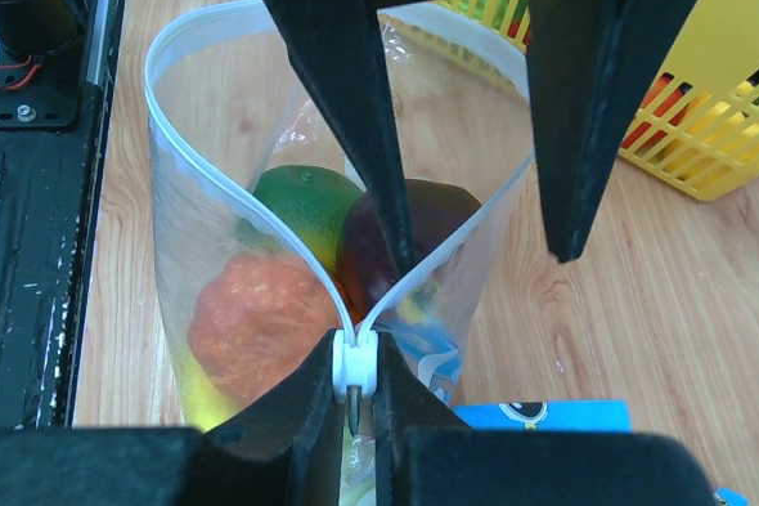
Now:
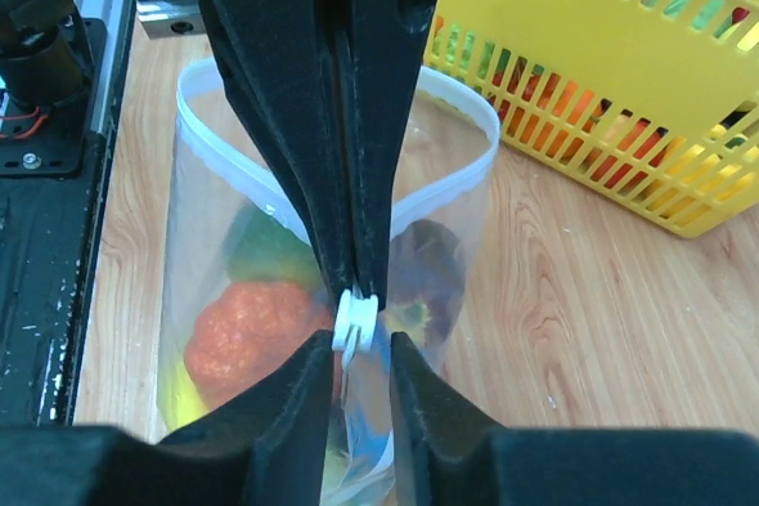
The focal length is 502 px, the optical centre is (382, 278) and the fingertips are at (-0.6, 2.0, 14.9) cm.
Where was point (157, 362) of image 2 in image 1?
[161, 323]
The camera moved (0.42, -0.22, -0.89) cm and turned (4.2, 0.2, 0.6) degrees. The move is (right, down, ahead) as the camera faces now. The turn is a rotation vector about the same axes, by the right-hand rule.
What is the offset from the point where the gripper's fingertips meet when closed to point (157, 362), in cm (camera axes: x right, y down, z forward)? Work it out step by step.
In image 1: (161, 323)
Lens distortion: small
With the camera's turn undone = (161, 323) rotated by (-4.2, -0.2, -0.6) degrees = (157, 363)
Disparity in y = 363 - 362 = 1 px, too small to triangulate
Estimated depth ≈ 35.3 cm
Right of the camera = (x - centre x) · depth / focal length = (157 - 382) · 35.3 / 502 = -15.8 cm
Down from the camera = (y - centre y) · depth / focal length = (362 - 278) · 35.3 / 502 = 5.9 cm
From the fingertips = (right, down, depth) - fingertips = (-15.8, 5.9, 35.3) - (-0.6, 2.0, 14.9) = (-15.2, 3.9, 20.4) cm
Would the fingertips close on that exact spot? no
